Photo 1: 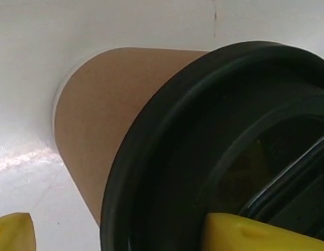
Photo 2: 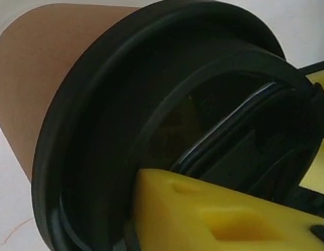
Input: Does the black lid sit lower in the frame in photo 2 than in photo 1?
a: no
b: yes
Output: a
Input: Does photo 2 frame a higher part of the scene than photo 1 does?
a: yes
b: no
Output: b
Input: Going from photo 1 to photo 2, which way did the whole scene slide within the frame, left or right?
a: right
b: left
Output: b
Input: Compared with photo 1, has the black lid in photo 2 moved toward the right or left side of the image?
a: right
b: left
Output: b
